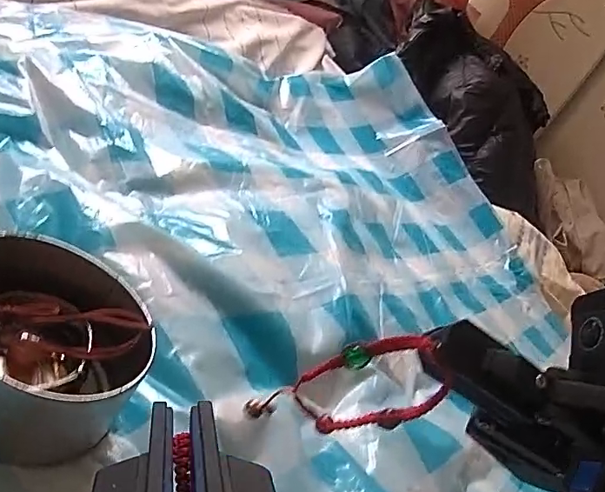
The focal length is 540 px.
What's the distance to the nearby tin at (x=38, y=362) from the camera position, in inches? 7.9 in
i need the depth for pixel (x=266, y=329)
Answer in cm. 35.8 cm
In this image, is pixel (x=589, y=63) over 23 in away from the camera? yes
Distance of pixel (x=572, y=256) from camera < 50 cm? no
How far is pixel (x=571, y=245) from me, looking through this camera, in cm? 118.9 cm
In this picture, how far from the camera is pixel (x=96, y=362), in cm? 22.5 cm
